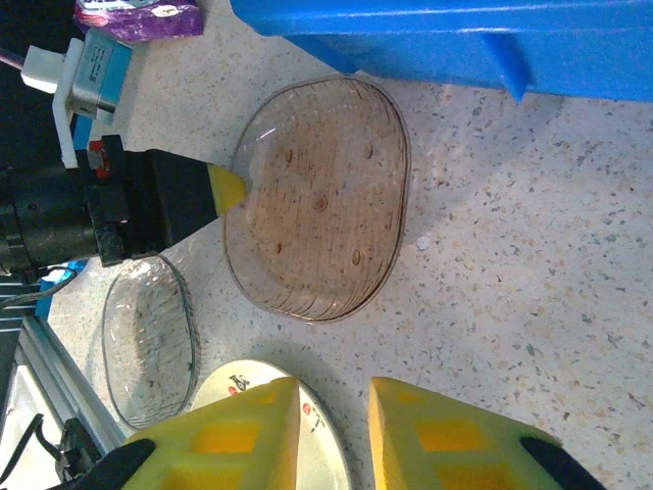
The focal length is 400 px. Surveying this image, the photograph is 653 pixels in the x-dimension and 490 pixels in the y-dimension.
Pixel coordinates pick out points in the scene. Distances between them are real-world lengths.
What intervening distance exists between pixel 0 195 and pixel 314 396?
0.203 m

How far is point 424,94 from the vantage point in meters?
0.218

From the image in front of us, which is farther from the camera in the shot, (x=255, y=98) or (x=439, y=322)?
(x=255, y=98)

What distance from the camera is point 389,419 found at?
6.9 centimetres

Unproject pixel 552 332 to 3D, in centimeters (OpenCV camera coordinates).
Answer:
(9.8, 3.6, 17.3)

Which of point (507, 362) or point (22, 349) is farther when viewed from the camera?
point (22, 349)

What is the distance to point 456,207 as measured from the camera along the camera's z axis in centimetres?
20.3

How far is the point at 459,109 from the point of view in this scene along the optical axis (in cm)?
20.6

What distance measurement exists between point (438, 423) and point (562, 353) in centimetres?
13.0

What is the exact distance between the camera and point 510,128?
0.622 ft

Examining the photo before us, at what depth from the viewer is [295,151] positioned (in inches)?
10.75

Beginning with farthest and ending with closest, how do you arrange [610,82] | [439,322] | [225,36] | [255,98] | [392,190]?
[225,36] > [255,98] > [392,190] > [439,322] > [610,82]

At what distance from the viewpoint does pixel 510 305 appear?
0.604 ft

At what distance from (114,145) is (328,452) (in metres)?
0.211

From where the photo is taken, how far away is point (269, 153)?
0.288 meters

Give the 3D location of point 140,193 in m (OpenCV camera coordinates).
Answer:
(-0.106, -0.031, 0.225)

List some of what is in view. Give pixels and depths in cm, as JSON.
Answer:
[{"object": "brown plate", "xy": [321, 199], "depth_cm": 25.6}]

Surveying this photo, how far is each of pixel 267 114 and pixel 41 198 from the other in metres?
0.154
